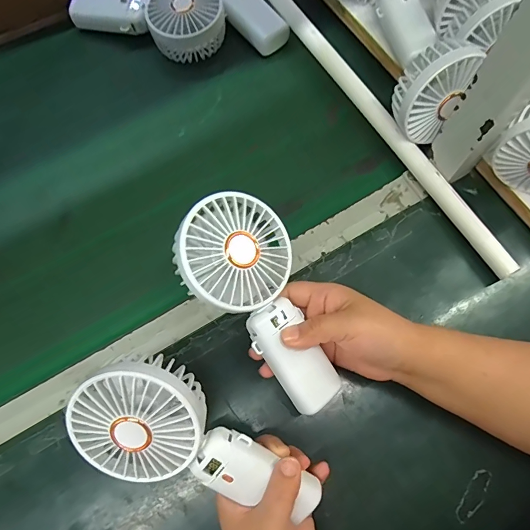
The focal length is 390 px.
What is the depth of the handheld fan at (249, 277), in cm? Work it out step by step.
Edge pixels: (186, 214), (342, 386)
True size ≈ 18.9 cm
Size in the image = √((342 − 186)² + (386 − 214)²) = 232 px
Depth = focal length × true size ÷ size in the image = 390 × 18.9 ÷ 232 = 31.8 cm
